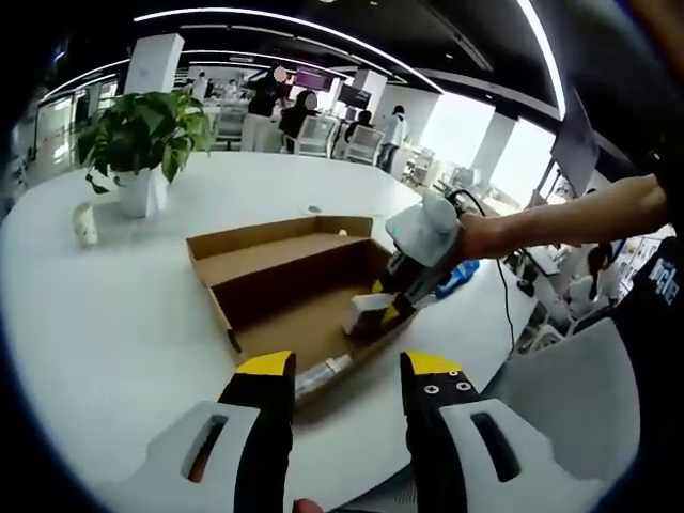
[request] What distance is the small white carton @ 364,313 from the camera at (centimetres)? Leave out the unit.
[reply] 30.0
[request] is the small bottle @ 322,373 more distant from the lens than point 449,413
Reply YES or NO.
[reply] YES
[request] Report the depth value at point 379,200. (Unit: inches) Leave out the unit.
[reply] 33.8
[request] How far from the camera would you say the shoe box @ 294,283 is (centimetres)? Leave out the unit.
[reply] 32.7
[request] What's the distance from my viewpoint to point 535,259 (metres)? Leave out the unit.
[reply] 0.723
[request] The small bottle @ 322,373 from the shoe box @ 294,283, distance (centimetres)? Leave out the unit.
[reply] 14.0
